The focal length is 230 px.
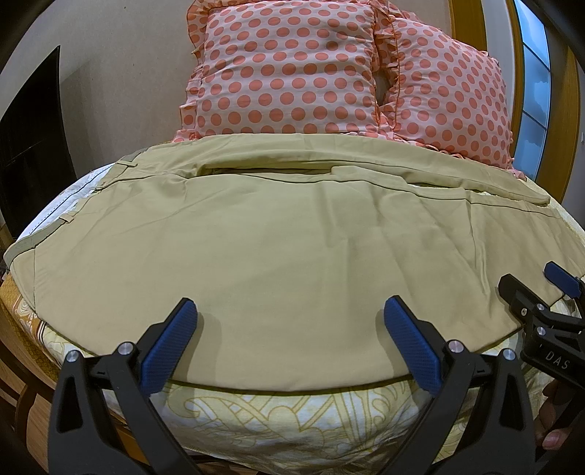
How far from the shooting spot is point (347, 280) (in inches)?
5.02

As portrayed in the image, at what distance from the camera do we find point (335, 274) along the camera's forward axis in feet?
0.43

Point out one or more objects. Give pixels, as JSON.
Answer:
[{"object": "dark panel", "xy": [29, 146]}]

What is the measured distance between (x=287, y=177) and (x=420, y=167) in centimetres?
18.4

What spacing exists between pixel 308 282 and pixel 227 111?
418mm

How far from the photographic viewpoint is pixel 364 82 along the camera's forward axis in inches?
15.17

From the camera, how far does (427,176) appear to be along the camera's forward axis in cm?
24.4

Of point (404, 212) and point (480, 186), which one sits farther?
point (480, 186)

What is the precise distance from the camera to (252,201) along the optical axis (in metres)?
0.20

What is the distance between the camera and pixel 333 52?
0.35m

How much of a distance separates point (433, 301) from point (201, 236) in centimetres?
17.0

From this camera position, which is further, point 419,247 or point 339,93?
point 339,93

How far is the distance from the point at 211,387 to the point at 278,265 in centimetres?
8.5

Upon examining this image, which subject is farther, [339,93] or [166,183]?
[339,93]

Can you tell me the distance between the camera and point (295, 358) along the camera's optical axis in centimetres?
9.3

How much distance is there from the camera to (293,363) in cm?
9.1

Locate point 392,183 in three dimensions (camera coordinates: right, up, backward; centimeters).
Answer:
(11.2, 6.1, -22.4)

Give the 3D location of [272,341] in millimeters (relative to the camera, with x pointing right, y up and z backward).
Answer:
(-9, -50, -101)
